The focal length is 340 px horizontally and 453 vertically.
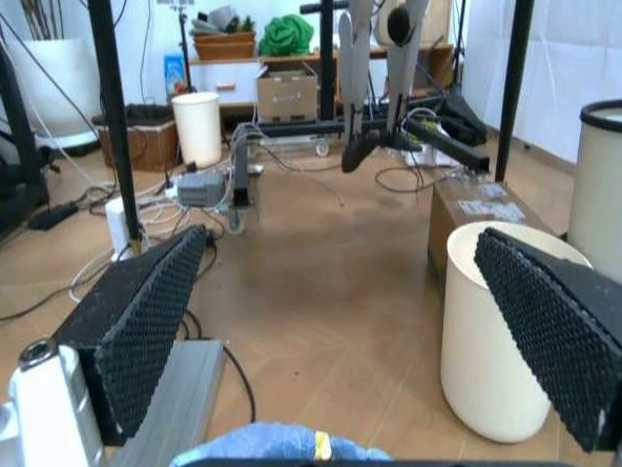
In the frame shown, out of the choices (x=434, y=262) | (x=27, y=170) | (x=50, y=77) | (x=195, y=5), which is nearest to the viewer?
(x=434, y=262)

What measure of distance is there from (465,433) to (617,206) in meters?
0.372

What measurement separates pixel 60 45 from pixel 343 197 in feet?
5.624

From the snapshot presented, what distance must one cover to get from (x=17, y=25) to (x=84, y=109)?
0.629 meters

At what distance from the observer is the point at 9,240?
50.66 inches

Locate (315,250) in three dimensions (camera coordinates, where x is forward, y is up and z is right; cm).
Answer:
(114.8, -4.3, 1.7)

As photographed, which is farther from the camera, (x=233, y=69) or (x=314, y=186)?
(x=233, y=69)

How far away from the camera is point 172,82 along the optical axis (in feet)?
7.446

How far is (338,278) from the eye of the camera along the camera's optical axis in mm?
1020

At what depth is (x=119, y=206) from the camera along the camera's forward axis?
3.404 feet

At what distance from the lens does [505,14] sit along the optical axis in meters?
1.851

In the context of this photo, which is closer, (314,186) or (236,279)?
(236,279)

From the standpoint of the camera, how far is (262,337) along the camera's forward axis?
0.838m

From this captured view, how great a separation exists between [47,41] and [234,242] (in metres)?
1.564

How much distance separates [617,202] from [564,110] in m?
1.304

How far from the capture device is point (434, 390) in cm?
69.7

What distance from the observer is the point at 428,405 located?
0.671m

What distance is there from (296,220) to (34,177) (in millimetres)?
1077

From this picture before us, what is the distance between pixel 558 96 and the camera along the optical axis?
1.570 meters

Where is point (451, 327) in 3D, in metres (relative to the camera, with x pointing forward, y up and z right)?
(0.607, -0.126, 0.252)

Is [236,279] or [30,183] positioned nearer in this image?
[236,279]

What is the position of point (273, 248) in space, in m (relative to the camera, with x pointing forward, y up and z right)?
(1.164, -0.039, -0.126)

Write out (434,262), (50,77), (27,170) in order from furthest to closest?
(50,77) → (27,170) → (434,262)
